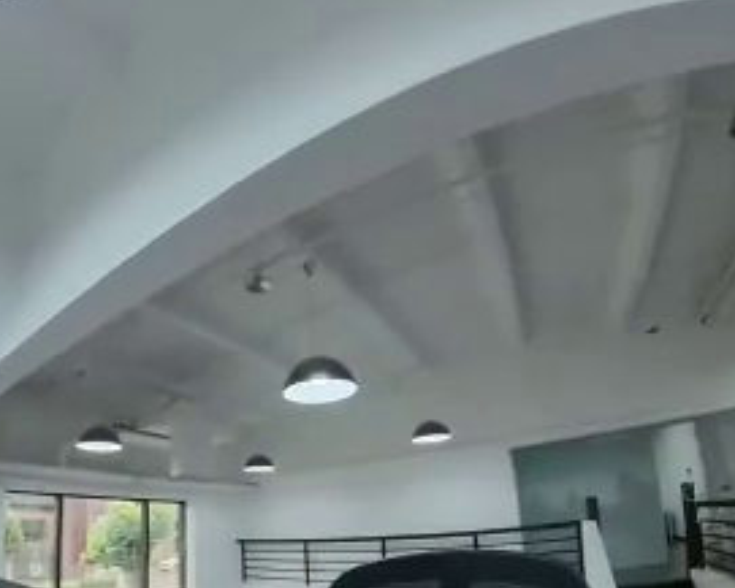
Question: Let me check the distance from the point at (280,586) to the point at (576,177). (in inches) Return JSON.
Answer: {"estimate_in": 293.2}

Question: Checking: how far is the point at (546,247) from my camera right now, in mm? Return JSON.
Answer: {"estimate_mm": 4416}

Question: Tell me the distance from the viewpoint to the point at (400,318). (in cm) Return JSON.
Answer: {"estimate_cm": 512.3}

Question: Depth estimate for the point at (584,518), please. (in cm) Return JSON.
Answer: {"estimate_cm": 539.4}

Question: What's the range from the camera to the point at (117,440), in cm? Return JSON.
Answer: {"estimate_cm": 370.4}

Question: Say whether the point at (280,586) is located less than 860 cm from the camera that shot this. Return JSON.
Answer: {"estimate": true}

